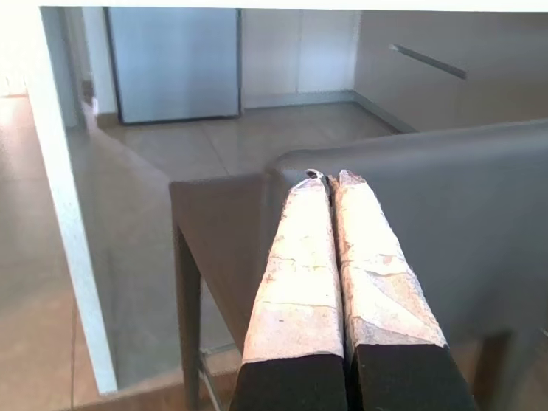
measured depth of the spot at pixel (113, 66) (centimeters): 230.2
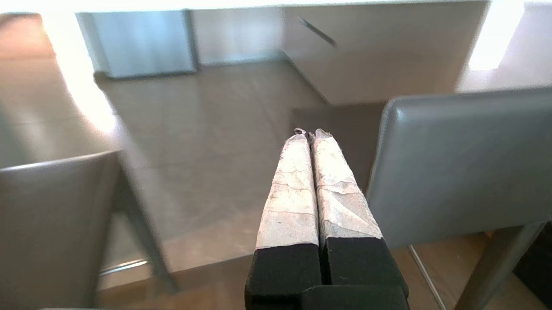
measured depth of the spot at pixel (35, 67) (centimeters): 225.5
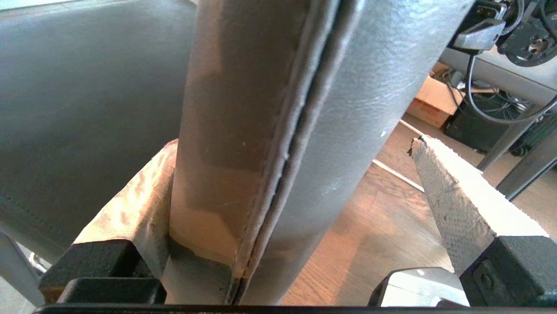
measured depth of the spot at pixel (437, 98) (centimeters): 137.4
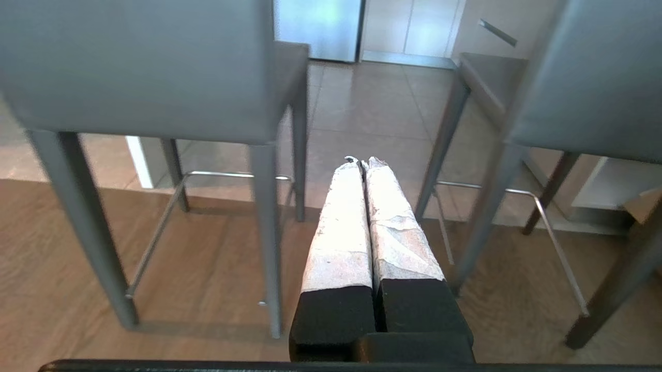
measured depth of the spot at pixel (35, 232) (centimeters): 97.5
